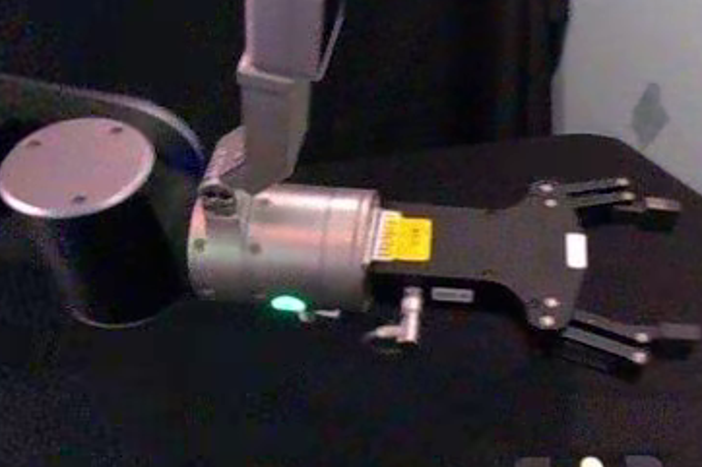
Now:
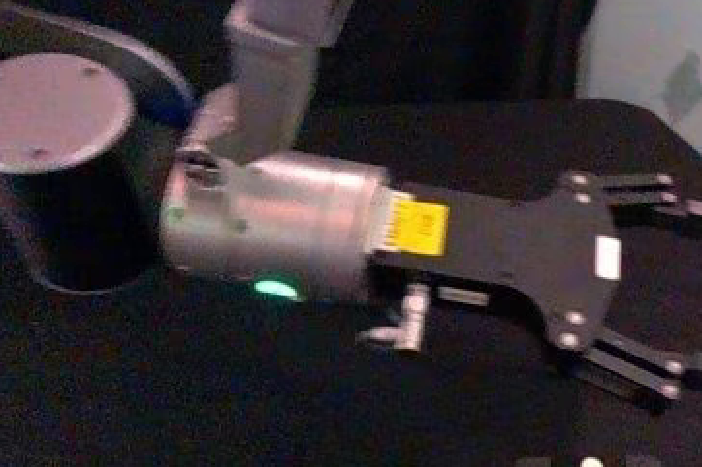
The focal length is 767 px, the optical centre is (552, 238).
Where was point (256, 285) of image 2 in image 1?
[273, 302]
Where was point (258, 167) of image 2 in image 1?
[266, 197]
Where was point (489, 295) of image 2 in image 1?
[474, 291]
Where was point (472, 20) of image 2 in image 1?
[447, 73]
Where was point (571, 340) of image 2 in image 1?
[548, 320]
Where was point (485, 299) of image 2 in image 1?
[471, 295]
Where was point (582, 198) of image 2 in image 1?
[550, 203]
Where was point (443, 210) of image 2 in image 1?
[428, 222]
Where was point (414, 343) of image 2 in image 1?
[412, 337]
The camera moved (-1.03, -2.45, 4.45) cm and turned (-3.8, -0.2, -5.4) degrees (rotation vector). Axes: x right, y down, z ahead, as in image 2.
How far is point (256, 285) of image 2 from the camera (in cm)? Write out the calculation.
In image 1: (273, 302)
Lens distortion: small
Without the rotation = (273, 302) rotated by (3.8, 0.2, 5.4) degrees = (274, 225)
Shift in y = 225 - 285 = -60 px
Pixels from centre = 225 - 238 = -13 px
Depth = (focal length · move down - pixels from centre · move ahead) / shift = (767 · (-2.45) - (-13) · 4.45) / (-60) = (-1879.15 - (-57.85)) / (-60) = -1821.3 / (-60) = 30.4 cm
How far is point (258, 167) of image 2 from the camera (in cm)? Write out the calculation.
In image 1: (266, 197)
Lens distortion: small
Without the rotation = (266, 197) rotated by (3.8, 0.2, 5.4) degrees = (275, 119)
Shift in y = 119 - 167 = -48 px
Pixels from centre = 119 - 238 = -119 px
Depth = (focal length · move down - pixels from centre · move ahead) / shift = (767 · (-2.45) - (-119) · 4.45) / (-48) = (-1879.15 - (-529.55)) / (-48) = -1349.6 / (-48) = 28.1 cm
